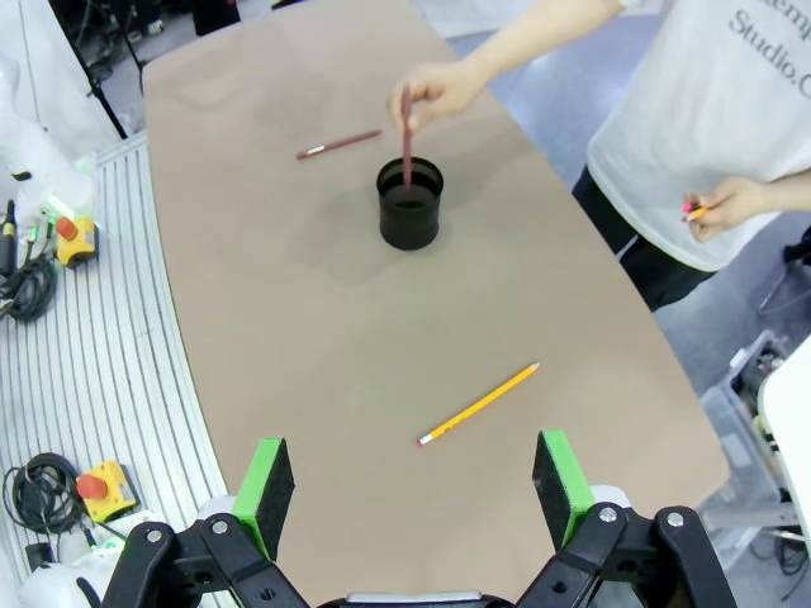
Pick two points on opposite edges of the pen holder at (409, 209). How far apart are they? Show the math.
Physical size ≈ 7.1 cm
Opposite edges: (380, 203), (439, 203)
Size in pixels = 439 − 380 = 59 px
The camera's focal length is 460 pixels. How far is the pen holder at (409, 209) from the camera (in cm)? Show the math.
Distance = focal length × physical size / size in pixels = 460 × 7.1 / 59 = 55.4 cm
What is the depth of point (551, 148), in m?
1.91
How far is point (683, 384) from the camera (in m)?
0.55
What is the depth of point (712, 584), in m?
0.06
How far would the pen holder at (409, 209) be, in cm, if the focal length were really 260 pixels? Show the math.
Distance = focal length × physical size / size in pixels = 260 × 7.1 / 59 = 31.3 cm
